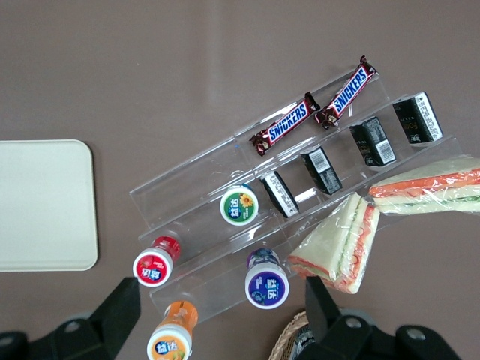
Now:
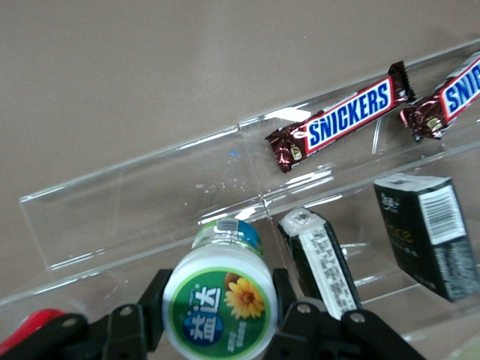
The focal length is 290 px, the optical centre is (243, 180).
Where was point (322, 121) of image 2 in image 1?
[275, 127]
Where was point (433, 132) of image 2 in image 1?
[333, 123]
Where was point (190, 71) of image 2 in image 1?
[204, 111]
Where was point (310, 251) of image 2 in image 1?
[270, 184]
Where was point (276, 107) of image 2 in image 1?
[252, 123]
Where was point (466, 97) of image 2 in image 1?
[344, 103]
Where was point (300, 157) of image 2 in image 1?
[267, 147]
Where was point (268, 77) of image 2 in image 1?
[246, 107]
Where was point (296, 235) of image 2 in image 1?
[264, 178]
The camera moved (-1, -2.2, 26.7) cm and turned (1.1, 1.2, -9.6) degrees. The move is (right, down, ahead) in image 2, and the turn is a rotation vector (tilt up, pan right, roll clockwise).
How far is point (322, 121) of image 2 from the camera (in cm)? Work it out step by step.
Match in image 1: (275, 127)
Lens distortion: small
Corrected for the turn = (275, 127) rotated by (-1.1, -1.2, 9.6) degrees = (277, 138)
Disparity in x = 277 - 322 = -45 px
Pixels from centre = 277 - 243 = 34 px
Depth = (focal length · move right - pixels from centre · move ahead) / disparity = (290 · (-1) - 34 · 26.7) / (-45) = (-290 - 907.8) / (-45) = -1197.8 / (-45) = 26.6 cm
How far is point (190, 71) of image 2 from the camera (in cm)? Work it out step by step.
Match in image 1: (204, 111)
Lens distortion: small
Corrected for the turn = (204, 111) rotated by (-1.1, -1.2, 9.6) degrees = (210, 111)
Disparity in y = 111 - 71 = 40 px
Pixels from centre = 111 - 180 = -69 px
Depth = (focal length · move down - pixels from centre · move ahead) / disparity = (290 · (-2.2) - (-69) · 26.7) / 40 = (-638 - (-1842.3)) / 40 = 1204.3 / 40 = 30.1 cm
